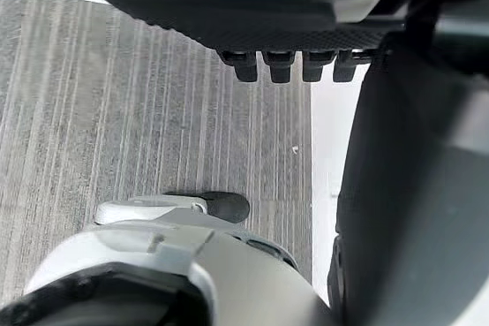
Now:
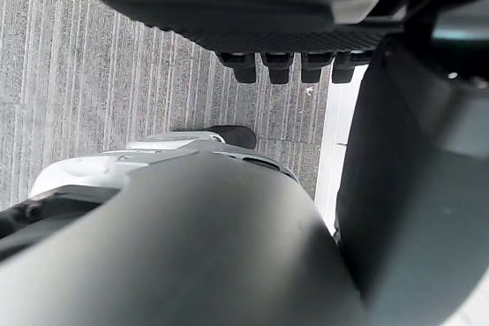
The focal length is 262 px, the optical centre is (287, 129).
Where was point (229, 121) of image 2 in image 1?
[221, 186]
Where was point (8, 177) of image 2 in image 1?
out of view
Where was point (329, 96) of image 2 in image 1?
[314, 153]
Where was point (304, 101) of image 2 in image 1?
[291, 159]
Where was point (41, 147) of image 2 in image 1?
[8, 235]
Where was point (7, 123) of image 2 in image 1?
out of view
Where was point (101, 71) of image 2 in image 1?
[87, 146]
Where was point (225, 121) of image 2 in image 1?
[217, 186]
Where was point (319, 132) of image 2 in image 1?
[309, 187]
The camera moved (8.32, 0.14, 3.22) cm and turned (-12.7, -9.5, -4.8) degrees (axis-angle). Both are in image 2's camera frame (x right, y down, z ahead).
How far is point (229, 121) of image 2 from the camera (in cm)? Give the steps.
Same point in image 1: (221, 186)
Lens distortion: small
Without the rotation = (221, 186) rotated by (12.7, 9.5, 4.8) degrees = (265, 123)
Parallax in x = 265 - 229 = 36 px
Pixels from centre = 265 - 287 = -22 px
Depth = (focal length × move right - pixels from centre × move ahead) / parallax = (262 × 8.32 - (-22) × 3.22) / 36 = (2179.84 - (-70.84)) / 36 = 2250.68 / 36 = 62.5 cm
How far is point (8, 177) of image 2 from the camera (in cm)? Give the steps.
Same point in image 1: out of view, so can't triangulate
Depth ≈ 55.9 cm
